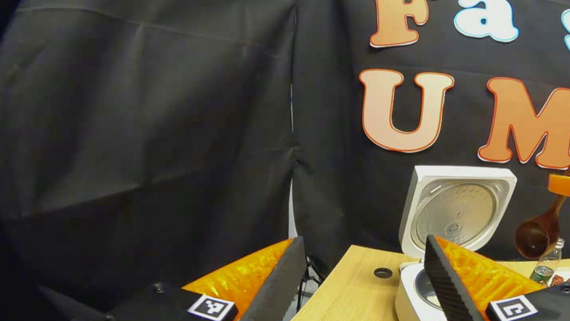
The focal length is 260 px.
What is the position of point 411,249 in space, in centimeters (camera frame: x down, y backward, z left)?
(21.6, -45.1, -24.4)

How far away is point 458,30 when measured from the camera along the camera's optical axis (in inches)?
23.14

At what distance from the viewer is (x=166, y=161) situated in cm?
58.6

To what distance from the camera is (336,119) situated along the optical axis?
36.39 inches

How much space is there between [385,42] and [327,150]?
19.84 inches

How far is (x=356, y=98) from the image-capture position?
2.811 feet

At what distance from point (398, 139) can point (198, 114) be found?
0.622 metres

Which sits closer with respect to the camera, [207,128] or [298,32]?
[207,128]

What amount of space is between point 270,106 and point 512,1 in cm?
98.9

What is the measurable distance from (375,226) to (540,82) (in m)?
0.859

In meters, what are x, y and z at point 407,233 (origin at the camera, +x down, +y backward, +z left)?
(0.167, -0.437, -0.227)

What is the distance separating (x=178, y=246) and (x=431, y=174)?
2.142 ft

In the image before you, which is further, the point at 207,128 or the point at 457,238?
the point at 207,128

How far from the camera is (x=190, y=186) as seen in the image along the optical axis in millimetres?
657

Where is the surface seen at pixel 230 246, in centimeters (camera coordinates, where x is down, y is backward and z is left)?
(31.3, -79.2, 19.3)

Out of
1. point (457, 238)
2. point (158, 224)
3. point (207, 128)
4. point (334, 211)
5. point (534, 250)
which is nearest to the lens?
point (534, 250)

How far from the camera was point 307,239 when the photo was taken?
1087mm

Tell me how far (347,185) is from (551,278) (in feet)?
2.806

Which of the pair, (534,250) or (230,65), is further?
(230,65)

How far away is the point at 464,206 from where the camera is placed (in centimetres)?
39.8

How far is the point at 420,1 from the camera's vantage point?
63.6 centimetres

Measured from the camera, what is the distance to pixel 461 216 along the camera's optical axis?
40.9cm

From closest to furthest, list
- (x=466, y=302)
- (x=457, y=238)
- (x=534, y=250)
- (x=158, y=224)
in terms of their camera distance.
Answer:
1. (x=466, y=302)
2. (x=534, y=250)
3. (x=457, y=238)
4. (x=158, y=224)
